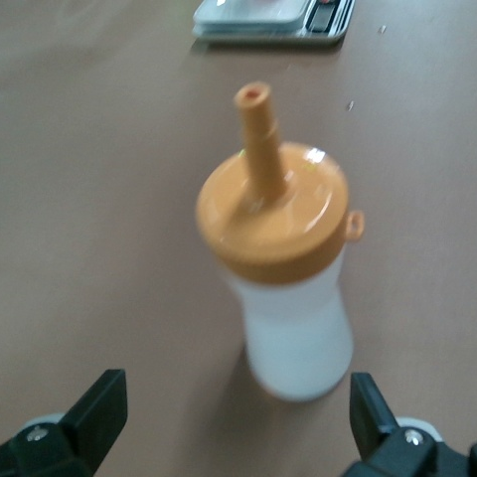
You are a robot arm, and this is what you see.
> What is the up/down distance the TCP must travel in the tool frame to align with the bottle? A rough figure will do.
Up by 3 inches.
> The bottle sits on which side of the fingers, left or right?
Right.
